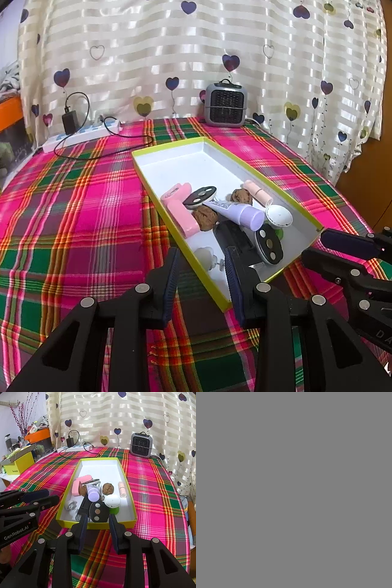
Checking: how far is the small white plug at <206, 256> from my camera right now? Give it in cm. Answer in JSON. Answer: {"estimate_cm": 18.4}
What depth does the camera see the pink bar at <182, 214> at? Give it in cm. Answer in JSON. Answer: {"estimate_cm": 20.6}
Would you say the spot at pixel <253, 195> is behind the spot at pixel <295, 322>, depth-wise, from the camera's view? Answer in JSON. Answer: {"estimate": true}
Between the spot at pixel <89, 106> and the spot at pixel <67, 224>, which is further from where the shot was taken? Answer in JSON. Answer: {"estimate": "spot at pixel <89, 106>"}
Is the camera more than 33 cm away from the box at <273, 187>? Answer in JSON. Answer: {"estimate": false}
Give the depth of the spot at pixel <334, 273> relative to the camera. Give it in cm. Answer in JSON. Answer: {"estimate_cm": 9.0}
Of the spot at pixel <190, 302> and the spot at pixel <323, 249>, is the latter farther from the camera? Answer in JSON. Answer: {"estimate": true}
I need the actual distance from the box at <273, 187> to the pink bar at <182, 214>, not the on-screen one. Give it in cm. Answer in JSON. Answer: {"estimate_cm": 13.3}
